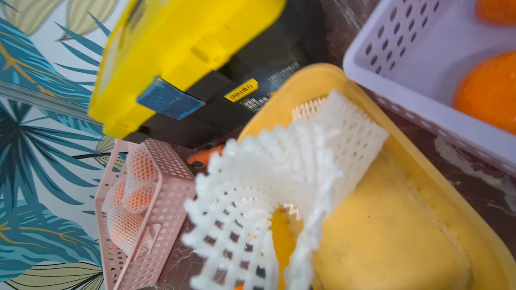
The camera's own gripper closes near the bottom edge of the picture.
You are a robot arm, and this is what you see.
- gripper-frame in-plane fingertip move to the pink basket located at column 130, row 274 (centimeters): left by 27.7 and down by 24.7
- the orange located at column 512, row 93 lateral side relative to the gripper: right
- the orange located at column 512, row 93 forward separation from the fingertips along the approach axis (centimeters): 7.0
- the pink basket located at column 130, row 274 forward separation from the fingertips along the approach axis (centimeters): 18.2
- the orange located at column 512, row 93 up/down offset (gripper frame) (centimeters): up by 7.0
